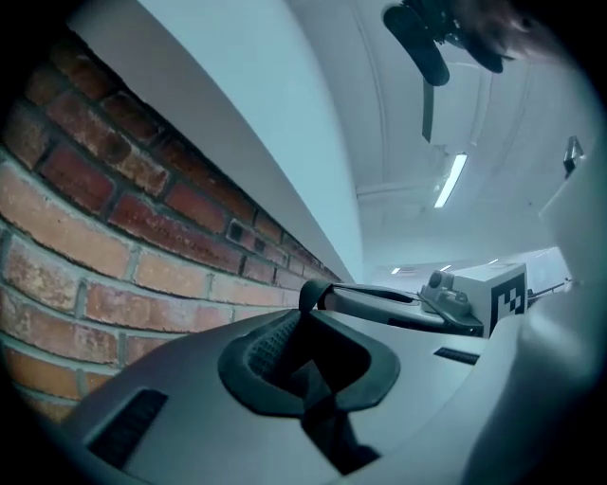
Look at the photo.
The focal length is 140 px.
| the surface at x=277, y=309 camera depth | 0.380 m. |
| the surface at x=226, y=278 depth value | 0.246 m. |
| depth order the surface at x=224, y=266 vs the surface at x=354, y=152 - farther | The surface at x=354, y=152. |
